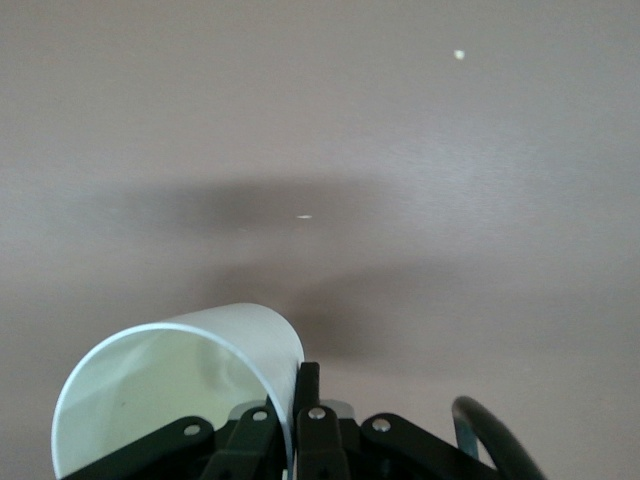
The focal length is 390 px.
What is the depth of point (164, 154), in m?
0.24
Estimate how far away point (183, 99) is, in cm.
23.1
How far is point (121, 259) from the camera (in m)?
0.24
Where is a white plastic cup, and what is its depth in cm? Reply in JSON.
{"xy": [205, 362], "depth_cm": 20.0}
